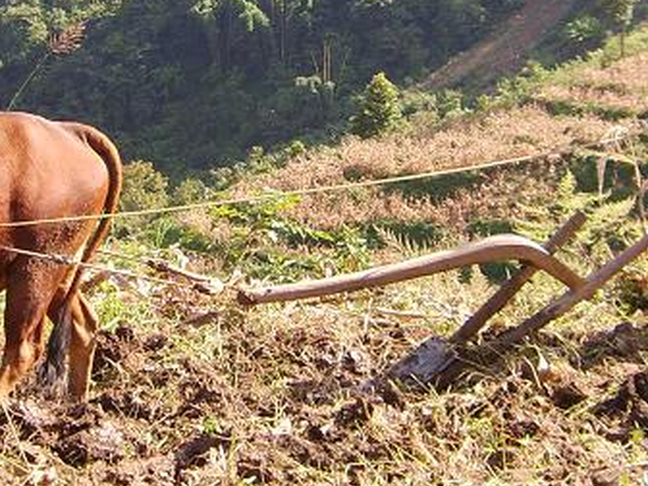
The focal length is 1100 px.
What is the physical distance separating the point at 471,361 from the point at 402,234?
16.9 metres

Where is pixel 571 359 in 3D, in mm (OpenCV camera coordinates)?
(1092, 509, 5020)

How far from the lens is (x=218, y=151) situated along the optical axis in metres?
45.1

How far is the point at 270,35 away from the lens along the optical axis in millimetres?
50276

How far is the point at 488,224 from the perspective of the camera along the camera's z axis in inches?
810

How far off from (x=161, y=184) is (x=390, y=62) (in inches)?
952

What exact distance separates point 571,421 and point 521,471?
464mm

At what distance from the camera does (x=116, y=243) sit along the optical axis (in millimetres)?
6760

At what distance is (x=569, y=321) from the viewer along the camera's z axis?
17.7 ft

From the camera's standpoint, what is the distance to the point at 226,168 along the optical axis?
3799 cm

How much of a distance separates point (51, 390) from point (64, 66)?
50.4m

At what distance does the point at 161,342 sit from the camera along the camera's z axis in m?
5.33

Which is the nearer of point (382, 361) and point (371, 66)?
point (382, 361)

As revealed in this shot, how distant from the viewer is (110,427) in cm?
439

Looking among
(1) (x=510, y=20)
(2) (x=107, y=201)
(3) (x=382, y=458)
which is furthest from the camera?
(1) (x=510, y=20)

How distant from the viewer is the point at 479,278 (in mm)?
7173

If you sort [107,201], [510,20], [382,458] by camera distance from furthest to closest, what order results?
[510,20] > [107,201] > [382,458]

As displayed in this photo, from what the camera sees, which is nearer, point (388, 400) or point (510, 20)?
point (388, 400)

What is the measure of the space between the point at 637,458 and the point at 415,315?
1.68 m

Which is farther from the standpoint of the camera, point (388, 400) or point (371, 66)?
point (371, 66)

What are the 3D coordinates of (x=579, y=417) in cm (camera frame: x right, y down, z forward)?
(100, 68, 450)

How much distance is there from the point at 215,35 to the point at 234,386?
4705 centimetres

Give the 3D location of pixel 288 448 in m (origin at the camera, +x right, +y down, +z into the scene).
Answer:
(-0.14, 0.77, 4.23)
